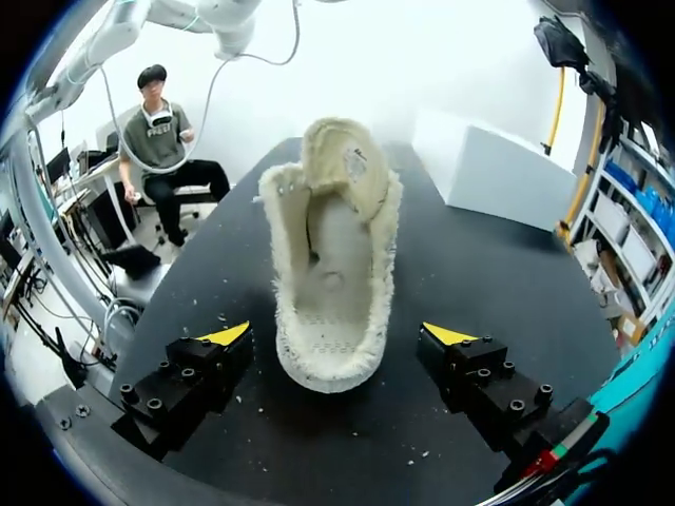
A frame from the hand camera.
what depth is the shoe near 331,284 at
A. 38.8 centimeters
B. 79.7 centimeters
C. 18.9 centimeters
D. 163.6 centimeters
C
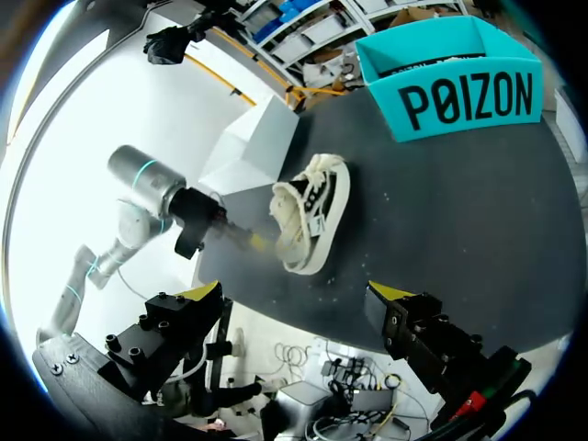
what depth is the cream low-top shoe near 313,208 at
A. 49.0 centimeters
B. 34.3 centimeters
B
